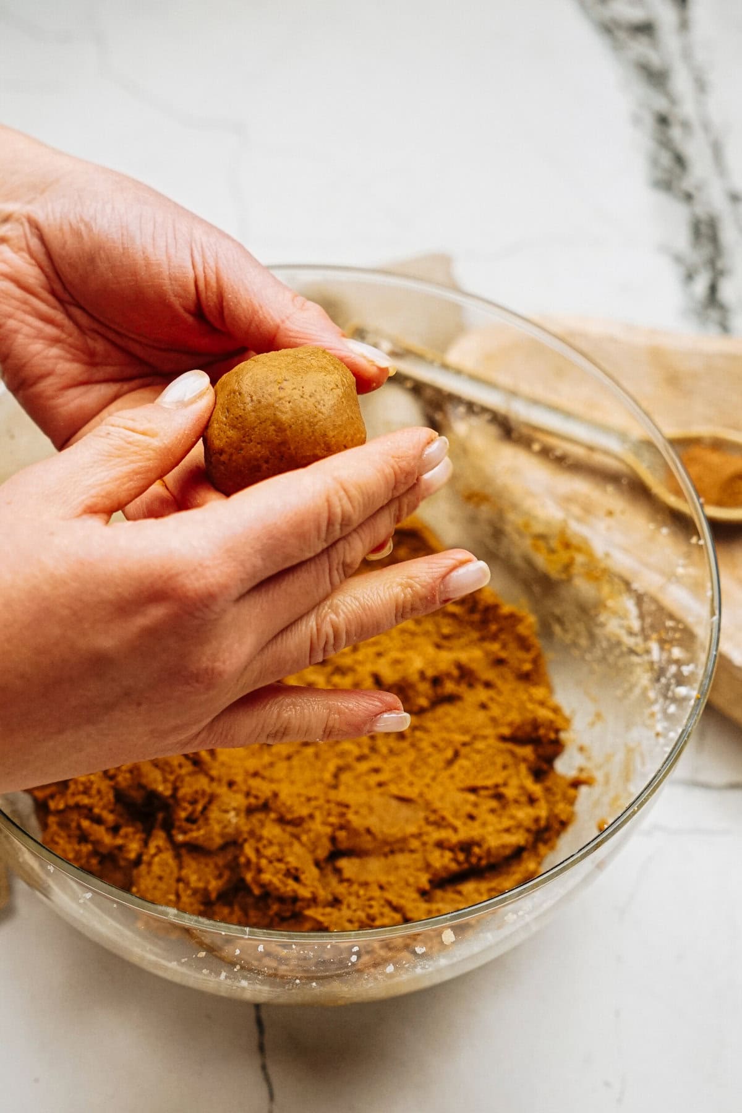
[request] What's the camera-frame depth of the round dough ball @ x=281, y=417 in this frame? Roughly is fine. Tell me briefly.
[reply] Roughly 323 mm from the viewpoint.
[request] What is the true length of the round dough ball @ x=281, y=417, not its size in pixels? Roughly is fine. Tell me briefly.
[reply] Roughly 40 mm at its longest.
